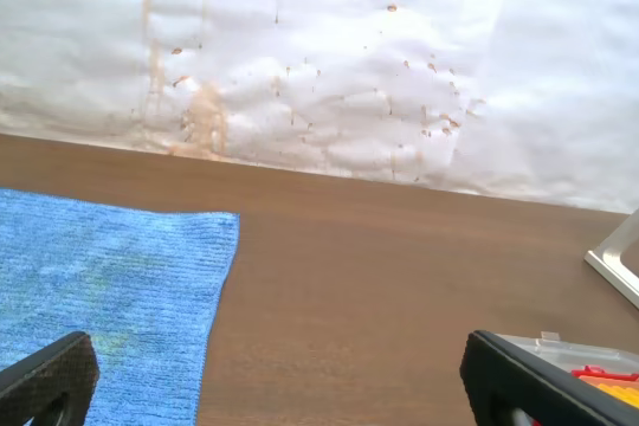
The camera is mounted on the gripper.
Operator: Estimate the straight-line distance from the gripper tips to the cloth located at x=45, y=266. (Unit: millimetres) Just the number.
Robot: 338
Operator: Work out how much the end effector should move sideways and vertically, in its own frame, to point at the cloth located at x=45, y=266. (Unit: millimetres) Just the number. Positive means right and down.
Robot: [-227, 131]
